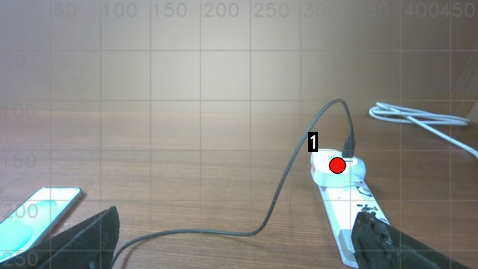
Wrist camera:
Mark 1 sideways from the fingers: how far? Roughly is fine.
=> right by 14cm
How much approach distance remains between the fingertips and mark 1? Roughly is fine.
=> 21cm
